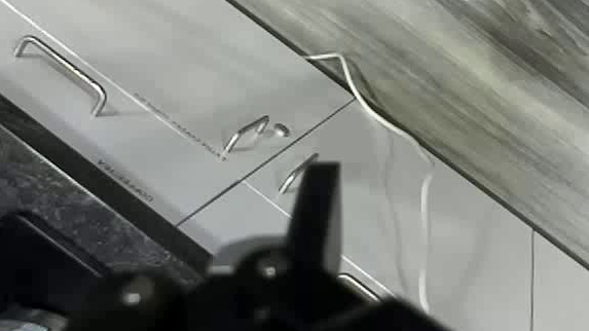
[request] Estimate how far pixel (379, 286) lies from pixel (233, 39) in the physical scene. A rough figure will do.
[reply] 0.7 m
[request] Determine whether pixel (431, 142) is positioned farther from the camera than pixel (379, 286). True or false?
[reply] true
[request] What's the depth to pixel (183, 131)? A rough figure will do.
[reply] 0.9 m
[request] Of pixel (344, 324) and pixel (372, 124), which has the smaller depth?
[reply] pixel (344, 324)
